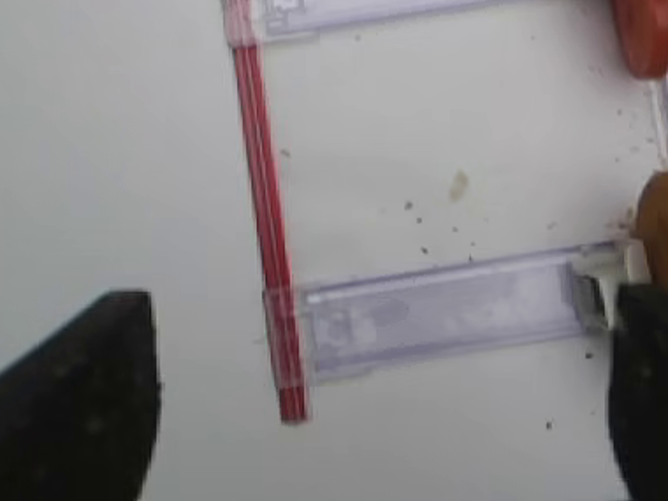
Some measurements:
Q: distance between the spot at pixel column 457, row 215 and the spot at pixel column 285, row 215? I need it in meters. Leave out the unit. Answer: 0.07
The spot at pixel column 415, row 403 is how far from the spot at pixel column 246, row 37? I need it in meters. Leave out the unit. Answer: 0.16
What's the camera's distance to the spot at pixel column 246, row 37? I need it in meters. Leave out the unit. Answer: 0.35
which one closer to camera, the spot at pixel column 638, row 385 or the spot at pixel column 415, row 403? Answer: spot at pixel column 638, row 385
Is the gap between the camera and the spot at pixel column 341, row 139 smaller than 0.6 metres? Answer yes or no. Answer: yes
